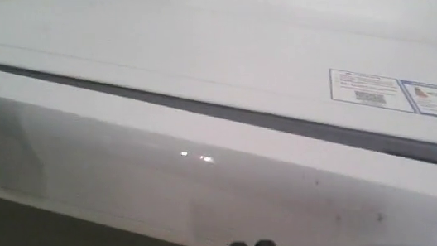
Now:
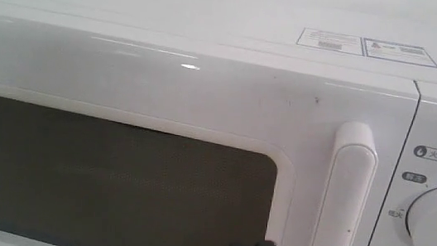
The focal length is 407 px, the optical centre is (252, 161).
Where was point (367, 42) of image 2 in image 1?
[407, 88]
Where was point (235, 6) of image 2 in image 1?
[241, 38]
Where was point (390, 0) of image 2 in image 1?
[405, 22]
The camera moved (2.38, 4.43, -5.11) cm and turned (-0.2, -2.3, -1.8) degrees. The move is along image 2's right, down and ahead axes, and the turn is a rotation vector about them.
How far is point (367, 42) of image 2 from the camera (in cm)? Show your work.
Same point in image 1: (407, 88)
Lens distortion: small
With the camera's turn undone = (407, 88) rotated by (0.2, 2.3, 1.8) degrees = (428, 91)
Disparity in x = 428 - 367 = 61 px
Pixels from centre = 428 - 252 = 176 px
Depth = (focal length * move right - pixels from centre * move ahead) / disparity = (407 * 2.38 - 176 * (-5.11)) / 61 = (968.66 - (-899.36)) / 61 = 1868.02 / 61 = 30.6 cm
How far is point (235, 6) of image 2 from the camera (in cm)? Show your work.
Same point in image 1: (241, 38)
Lens distortion: small
With the camera's turn undone = (241, 38) rotated by (0.2, 2.3, 1.8) degrees = (261, 36)
Disparity in y = 36 - 6 = 30 px
Pixels from centre = 36 - 161 = -125 px
Depth = (focal length * move down - pixels from centre * move ahead) / disparity = (407 * 4.43 - (-125) * (-5.11)) / 30 = (1803.01 - 638.75) / 30 = 1164.26 / 30 = 38.8 cm
